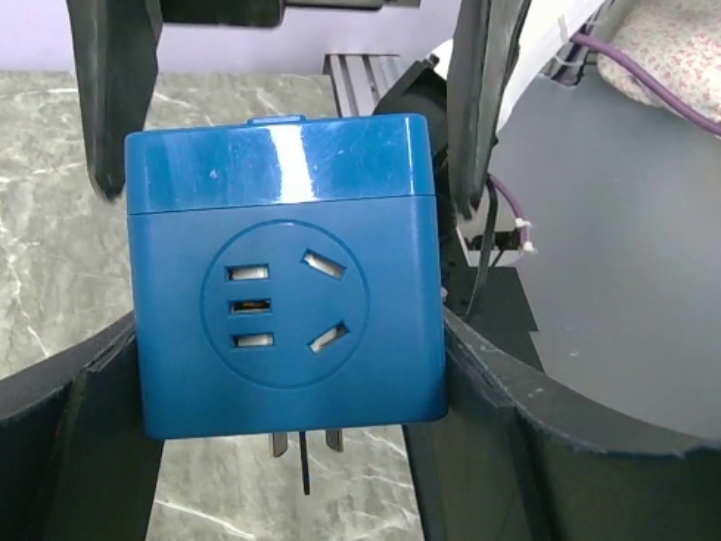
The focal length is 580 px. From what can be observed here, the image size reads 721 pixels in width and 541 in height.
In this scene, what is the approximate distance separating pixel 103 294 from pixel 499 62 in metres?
0.390

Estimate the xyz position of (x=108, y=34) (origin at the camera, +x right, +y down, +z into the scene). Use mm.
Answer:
(-60, -56, 130)

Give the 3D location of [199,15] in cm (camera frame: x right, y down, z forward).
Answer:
(-5.2, -8.3, 18.1)

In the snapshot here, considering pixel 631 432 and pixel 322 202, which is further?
pixel 322 202

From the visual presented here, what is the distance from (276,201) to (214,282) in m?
0.019

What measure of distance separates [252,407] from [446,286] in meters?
0.386

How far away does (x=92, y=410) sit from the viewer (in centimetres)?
8.9

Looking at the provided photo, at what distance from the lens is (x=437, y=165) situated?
1.319ft

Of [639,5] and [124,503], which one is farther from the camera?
[639,5]

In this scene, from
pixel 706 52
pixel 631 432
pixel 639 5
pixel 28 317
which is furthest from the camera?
pixel 639 5

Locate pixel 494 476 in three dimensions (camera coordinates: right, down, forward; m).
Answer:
(0.020, 0.031, 0.089)

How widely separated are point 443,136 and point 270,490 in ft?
0.852

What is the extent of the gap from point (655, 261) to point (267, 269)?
0.521 meters

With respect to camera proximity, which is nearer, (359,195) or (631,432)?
(631,432)

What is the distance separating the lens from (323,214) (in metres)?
0.106

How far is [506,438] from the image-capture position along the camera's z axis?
8.3cm

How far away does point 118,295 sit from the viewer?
17.35 inches

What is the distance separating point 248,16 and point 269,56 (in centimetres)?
53.3

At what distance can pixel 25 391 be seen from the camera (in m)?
0.083

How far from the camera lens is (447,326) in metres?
0.123

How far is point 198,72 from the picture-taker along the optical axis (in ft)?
2.117

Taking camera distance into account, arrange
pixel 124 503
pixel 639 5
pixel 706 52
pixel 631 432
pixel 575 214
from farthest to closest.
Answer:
pixel 639 5 > pixel 706 52 > pixel 575 214 > pixel 124 503 > pixel 631 432

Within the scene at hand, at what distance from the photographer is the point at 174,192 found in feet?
0.340
